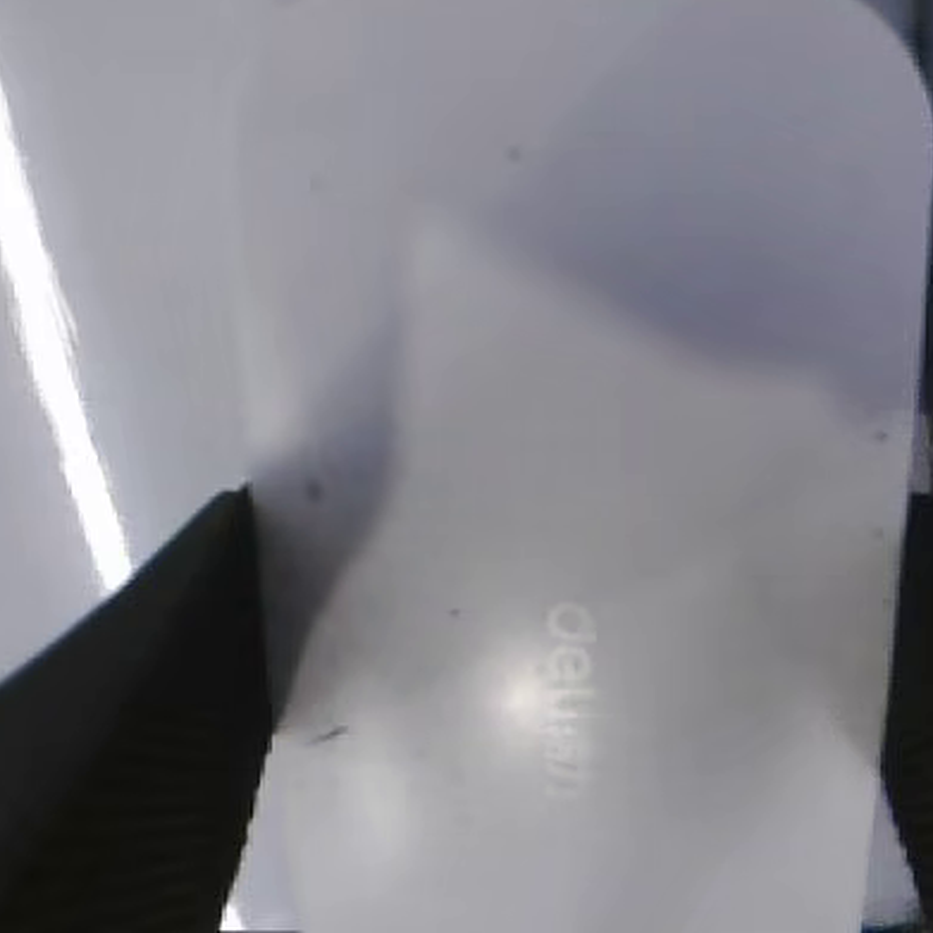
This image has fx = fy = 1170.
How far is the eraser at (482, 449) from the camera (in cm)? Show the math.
True size ≈ 6.0 cm
Opposite edges: (251, 449), (910, 449)
Apparent size = 910 − 251 = 659 px
Distance = focal length × true size / apparent size = 1170 × 6.0 / 659 = 10.7 cm
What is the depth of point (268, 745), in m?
0.11
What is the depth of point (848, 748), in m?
0.11
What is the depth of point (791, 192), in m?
0.10
